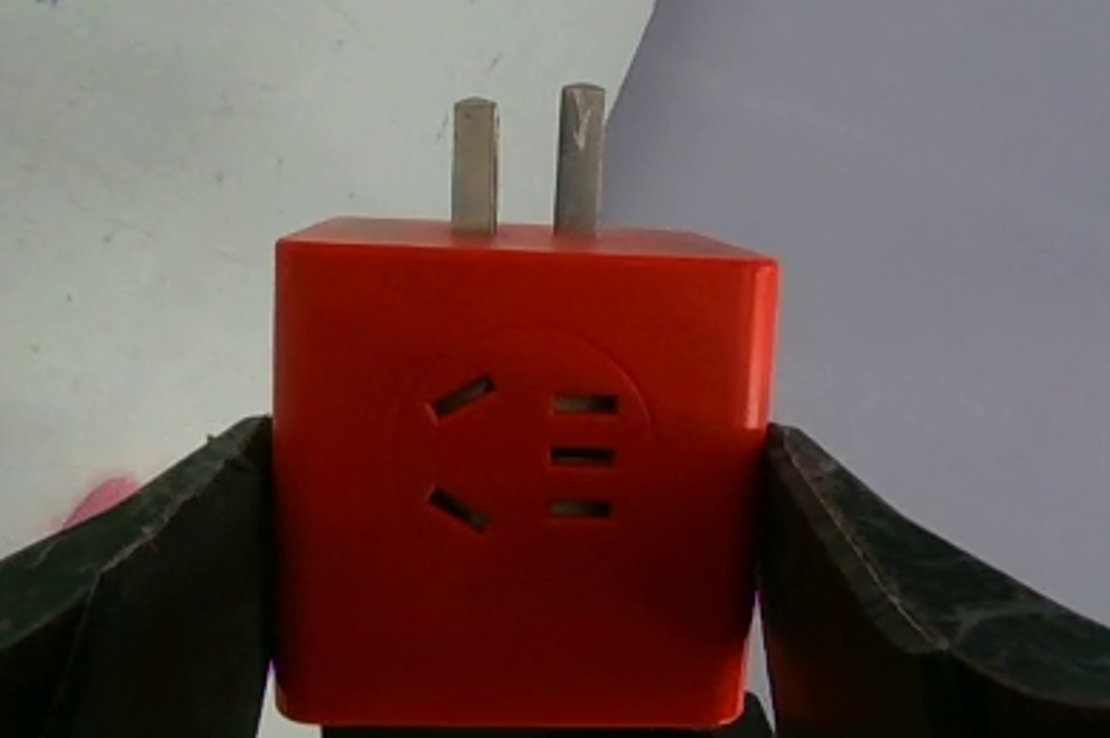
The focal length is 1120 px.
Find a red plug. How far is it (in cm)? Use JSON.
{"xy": [523, 410], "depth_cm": 12.8}
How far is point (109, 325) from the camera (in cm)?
35.1
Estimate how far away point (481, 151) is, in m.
0.146
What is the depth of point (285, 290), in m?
0.125
